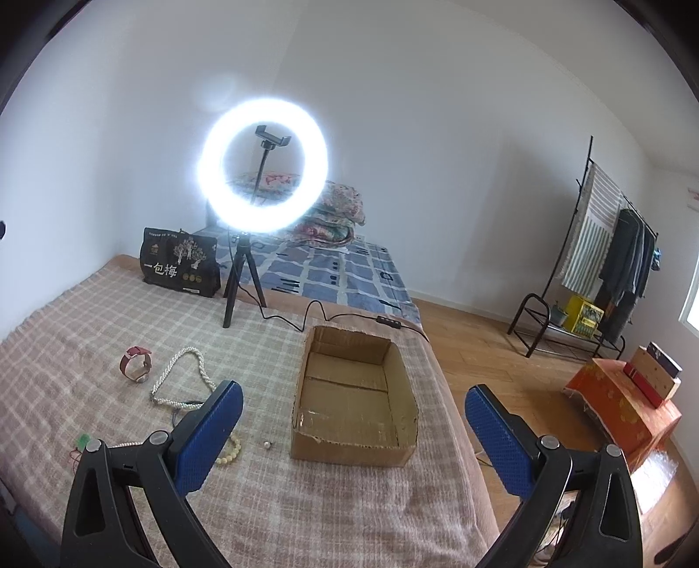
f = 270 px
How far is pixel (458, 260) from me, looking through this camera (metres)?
1.84 meters.
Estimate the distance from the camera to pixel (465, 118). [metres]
1.38 meters.
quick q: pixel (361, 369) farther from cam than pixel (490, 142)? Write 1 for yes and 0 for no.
0
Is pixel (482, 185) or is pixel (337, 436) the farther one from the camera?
Pixel (482, 185).
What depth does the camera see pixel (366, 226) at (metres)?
1.75 meters.
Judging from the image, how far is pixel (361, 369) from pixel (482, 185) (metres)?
1.69 meters.
